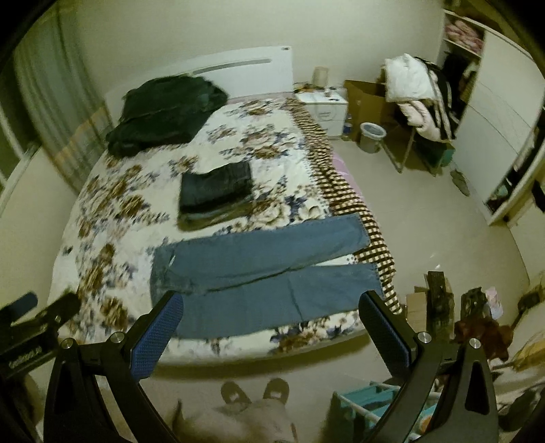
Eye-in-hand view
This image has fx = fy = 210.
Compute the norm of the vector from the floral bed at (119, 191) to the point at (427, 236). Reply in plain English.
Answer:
Looks like 2.17 metres.
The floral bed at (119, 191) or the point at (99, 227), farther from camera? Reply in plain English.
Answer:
That would be the floral bed at (119, 191).
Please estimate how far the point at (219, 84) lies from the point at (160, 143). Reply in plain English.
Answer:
0.80 metres
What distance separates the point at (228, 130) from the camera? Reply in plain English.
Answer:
Close to 1.24 metres.
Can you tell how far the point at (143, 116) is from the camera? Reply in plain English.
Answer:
Depth: 1.10 metres.
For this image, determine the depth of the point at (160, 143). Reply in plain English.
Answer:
Somewhere near 1.17 metres.
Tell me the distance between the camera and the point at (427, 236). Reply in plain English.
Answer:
The depth is 1.31 metres.
